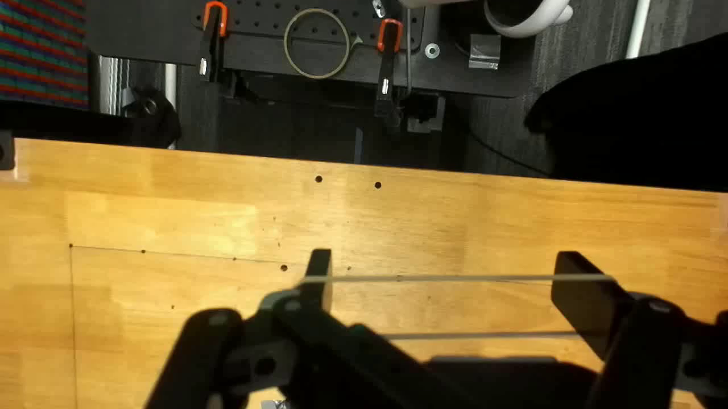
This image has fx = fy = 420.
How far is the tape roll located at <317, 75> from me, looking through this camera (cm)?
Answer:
55.0
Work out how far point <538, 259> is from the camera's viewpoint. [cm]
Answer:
55.4
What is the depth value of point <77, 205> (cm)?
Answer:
57.2
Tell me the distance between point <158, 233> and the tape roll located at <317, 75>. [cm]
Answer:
30.5
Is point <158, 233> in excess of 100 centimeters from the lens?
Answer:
No.
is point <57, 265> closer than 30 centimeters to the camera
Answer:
No.
